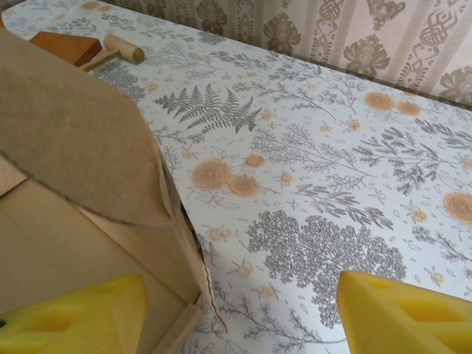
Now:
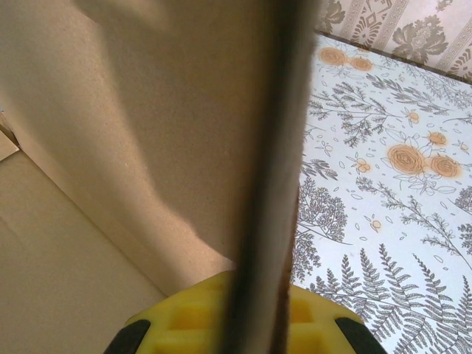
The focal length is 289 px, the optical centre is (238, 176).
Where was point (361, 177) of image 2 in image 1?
[417, 226]
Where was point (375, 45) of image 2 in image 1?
[421, 88]
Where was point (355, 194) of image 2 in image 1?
[413, 244]
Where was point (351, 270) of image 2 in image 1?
hidden
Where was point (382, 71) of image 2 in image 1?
[430, 116]
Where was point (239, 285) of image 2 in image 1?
on the gripper
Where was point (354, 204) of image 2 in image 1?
[412, 255]
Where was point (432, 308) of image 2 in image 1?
out of view
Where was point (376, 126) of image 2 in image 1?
[429, 173]
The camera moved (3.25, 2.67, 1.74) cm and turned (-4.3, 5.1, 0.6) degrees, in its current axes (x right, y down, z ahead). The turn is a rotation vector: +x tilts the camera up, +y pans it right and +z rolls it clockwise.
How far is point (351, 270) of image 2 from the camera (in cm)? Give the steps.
Match in image 1: hidden, so can't triangulate
Estimated depth ≈ 24.9 cm
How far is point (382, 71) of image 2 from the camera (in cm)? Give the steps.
Match in image 1: (430, 116)
Lens distortion: small
Without the rotation = (430, 116) rotated by (4.3, -5.1, -0.6) degrees = (397, 95)
Disparity in y = 95 − 71 = 24 px
Pixels from centre = 95 − 176 = -81 px
Depth = (focal length × move down − pixels from centre × move ahead) ÷ disparity = (289 × 2.67 − (-81) × 1.74) ÷ 24 = (771.63 − (-140.94)) ÷ 24 = 912.57 ÷ 24 = 38.0 cm
